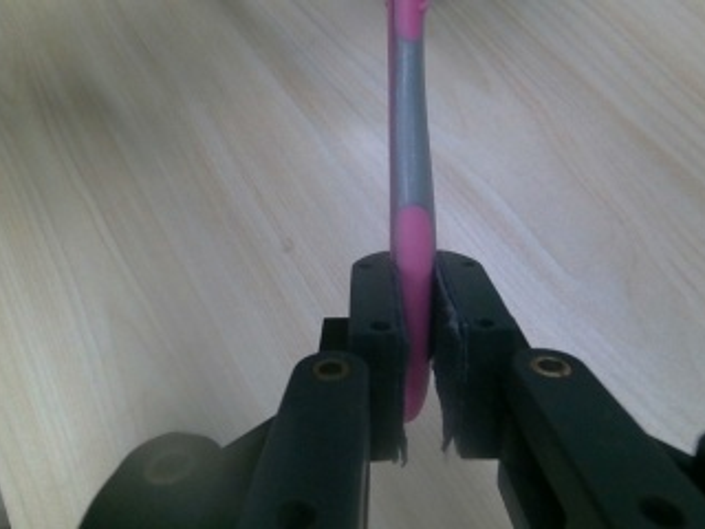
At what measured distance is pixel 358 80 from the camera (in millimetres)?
219

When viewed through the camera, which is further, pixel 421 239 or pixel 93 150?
pixel 93 150

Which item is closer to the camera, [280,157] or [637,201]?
[637,201]

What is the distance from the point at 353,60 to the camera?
0.223 meters

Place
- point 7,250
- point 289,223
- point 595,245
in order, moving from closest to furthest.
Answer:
point 595,245 → point 289,223 → point 7,250

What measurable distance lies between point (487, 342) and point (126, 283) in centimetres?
18.9

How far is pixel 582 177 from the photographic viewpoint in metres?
0.183

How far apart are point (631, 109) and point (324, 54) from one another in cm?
13.7

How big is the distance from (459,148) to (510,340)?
0.471 feet

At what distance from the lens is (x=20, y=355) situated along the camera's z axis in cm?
21.6

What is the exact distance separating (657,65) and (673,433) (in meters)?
0.143

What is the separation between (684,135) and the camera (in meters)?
0.178

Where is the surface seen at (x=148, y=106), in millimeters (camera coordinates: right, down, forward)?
(-102, -79, 243)

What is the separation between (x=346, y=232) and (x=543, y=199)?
0.079 metres

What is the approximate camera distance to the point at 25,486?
0.198m

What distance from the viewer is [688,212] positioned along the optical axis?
0.170 meters

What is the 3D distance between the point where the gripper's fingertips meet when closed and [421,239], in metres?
0.028

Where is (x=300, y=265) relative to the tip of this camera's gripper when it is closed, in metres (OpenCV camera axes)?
(-0.034, -0.006, 0.087)

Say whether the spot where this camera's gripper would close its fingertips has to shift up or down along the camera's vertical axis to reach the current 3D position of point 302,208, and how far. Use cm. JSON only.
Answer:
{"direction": "up", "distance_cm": 3.0}

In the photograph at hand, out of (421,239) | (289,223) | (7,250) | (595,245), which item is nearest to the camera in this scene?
(421,239)

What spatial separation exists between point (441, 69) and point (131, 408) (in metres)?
0.195

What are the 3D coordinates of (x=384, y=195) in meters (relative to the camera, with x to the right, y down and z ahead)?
(0.014, -0.029, 0.199)

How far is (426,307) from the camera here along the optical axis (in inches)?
3.39

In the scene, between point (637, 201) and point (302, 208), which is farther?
point (302, 208)

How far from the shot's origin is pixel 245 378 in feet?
0.624

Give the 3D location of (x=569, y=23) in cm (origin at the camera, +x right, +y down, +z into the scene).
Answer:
(9.5, -10.5, 20.3)

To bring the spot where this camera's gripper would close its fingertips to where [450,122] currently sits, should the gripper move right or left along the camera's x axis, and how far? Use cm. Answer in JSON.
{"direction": "right", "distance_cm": 2.9}
